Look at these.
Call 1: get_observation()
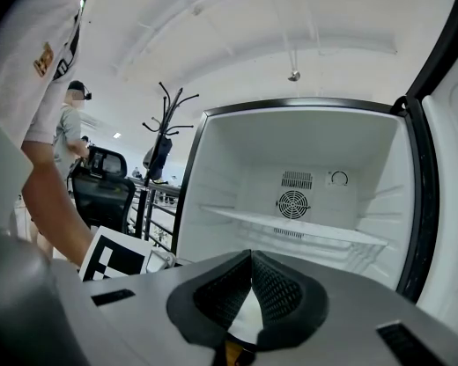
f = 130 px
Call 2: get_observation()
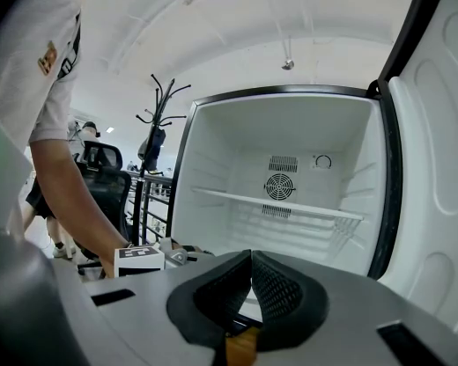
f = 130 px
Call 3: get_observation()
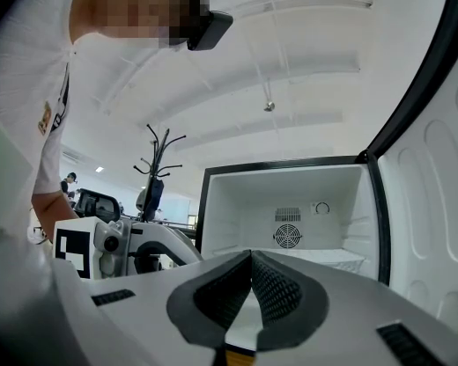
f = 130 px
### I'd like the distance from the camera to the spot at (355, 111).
215 centimeters.

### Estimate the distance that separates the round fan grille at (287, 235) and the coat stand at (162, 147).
114 centimeters.

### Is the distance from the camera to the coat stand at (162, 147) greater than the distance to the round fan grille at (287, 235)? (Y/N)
Y.

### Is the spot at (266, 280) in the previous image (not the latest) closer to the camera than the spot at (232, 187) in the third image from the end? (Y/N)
Y.

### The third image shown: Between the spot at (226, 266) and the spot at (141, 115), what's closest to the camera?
The spot at (226, 266).

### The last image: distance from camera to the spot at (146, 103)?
311 centimeters.

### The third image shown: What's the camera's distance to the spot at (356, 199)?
24 centimeters.

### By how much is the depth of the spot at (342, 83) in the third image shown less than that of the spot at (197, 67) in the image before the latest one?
97 centimeters.

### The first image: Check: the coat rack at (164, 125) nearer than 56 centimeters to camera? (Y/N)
N.

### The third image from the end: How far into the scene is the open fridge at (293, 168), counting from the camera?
39 centimeters.

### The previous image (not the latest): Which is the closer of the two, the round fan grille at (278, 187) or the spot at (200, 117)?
The spot at (200, 117).

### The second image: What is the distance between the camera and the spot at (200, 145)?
35 centimeters.

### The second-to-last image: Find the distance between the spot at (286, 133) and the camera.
33 centimeters.

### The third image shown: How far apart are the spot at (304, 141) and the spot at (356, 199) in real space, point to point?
403 centimeters.

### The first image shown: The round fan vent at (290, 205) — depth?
37 centimeters.

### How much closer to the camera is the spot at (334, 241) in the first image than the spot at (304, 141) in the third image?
323 centimeters.

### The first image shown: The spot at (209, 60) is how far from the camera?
238 centimeters.

